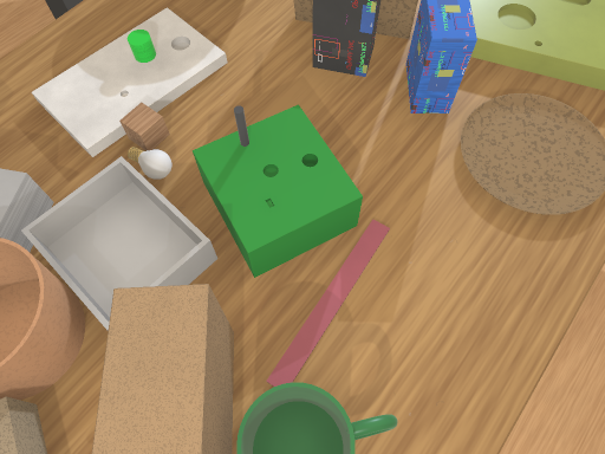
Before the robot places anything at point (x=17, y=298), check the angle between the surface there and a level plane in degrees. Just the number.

0

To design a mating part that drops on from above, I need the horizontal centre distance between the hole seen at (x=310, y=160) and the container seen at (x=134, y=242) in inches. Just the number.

7

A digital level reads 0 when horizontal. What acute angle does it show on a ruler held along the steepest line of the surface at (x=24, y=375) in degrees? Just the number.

87

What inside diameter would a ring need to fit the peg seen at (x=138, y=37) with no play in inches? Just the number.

1

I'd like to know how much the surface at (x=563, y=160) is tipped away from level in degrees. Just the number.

0

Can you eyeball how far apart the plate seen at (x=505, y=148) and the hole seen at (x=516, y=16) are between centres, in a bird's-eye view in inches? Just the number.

7

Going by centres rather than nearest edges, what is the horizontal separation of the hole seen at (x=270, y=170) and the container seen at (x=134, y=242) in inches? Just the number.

6

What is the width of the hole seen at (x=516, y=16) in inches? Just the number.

2

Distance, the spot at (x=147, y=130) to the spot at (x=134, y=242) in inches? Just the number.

5

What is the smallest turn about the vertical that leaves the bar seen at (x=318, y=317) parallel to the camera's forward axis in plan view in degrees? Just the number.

34

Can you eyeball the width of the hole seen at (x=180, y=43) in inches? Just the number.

1

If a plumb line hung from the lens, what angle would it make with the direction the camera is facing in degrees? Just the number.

27

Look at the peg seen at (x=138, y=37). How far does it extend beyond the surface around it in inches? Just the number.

1

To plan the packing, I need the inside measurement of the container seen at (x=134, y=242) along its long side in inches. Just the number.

5

